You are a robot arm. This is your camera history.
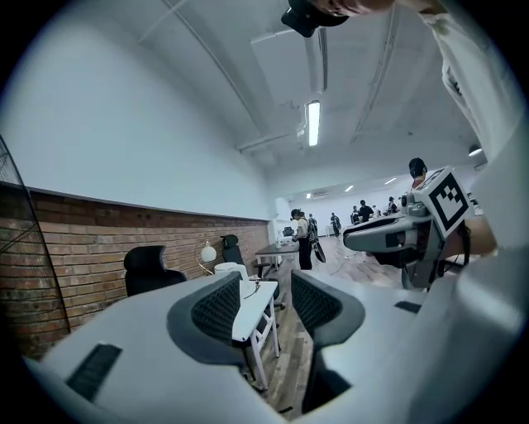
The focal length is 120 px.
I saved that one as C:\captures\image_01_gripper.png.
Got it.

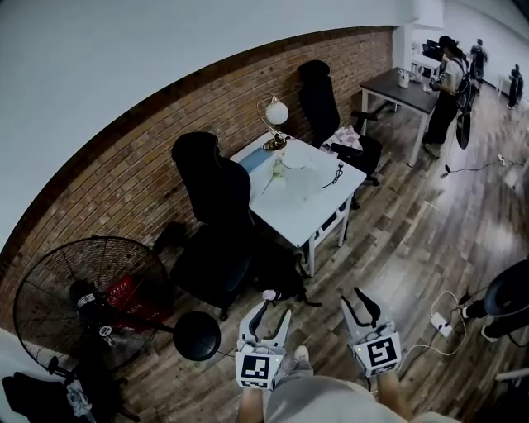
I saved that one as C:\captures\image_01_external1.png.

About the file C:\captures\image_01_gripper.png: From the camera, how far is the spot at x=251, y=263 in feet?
Close to 7.5 feet.

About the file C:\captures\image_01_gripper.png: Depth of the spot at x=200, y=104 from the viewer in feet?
The camera is 4.0 feet from the spot at x=200, y=104.

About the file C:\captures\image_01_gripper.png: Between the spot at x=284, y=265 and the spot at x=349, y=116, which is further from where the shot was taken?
The spot at x=284, y=265 is the more distant one.

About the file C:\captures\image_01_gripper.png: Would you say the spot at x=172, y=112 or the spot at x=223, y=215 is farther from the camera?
The spot at x=223, y=215 is deeper.

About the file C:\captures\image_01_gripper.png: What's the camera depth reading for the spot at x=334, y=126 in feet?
Roughly 8.0 feet from the viewpoint.

